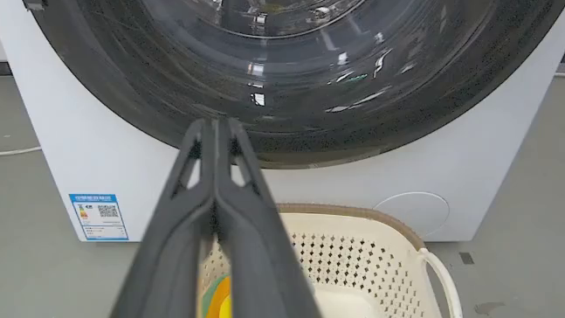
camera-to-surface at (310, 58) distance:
19.1 inches
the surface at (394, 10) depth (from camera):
17.6 inches
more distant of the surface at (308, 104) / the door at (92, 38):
the surface at (308, 104)
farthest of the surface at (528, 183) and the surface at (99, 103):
the surface at (528, 183)
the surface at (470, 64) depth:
16.6 inches
